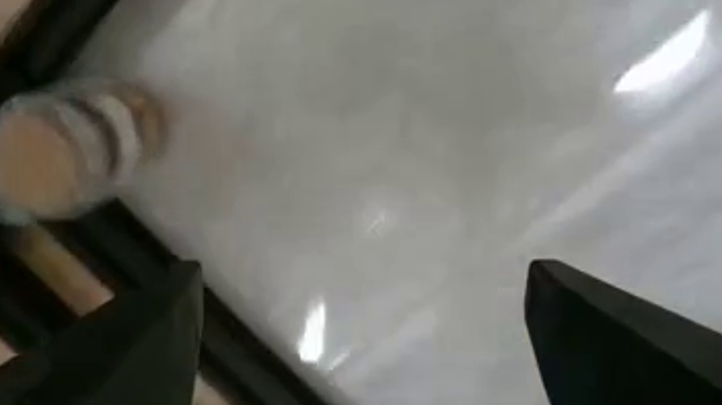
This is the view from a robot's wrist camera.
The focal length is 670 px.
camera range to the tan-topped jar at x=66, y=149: 7.7 in.
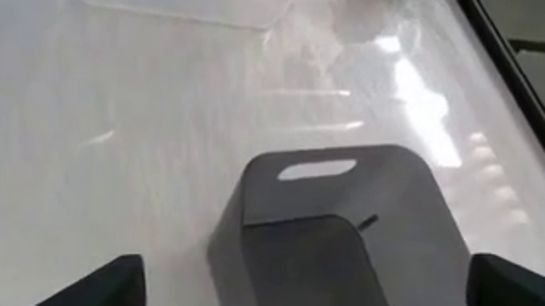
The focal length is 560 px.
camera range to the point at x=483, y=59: 24.7 in.
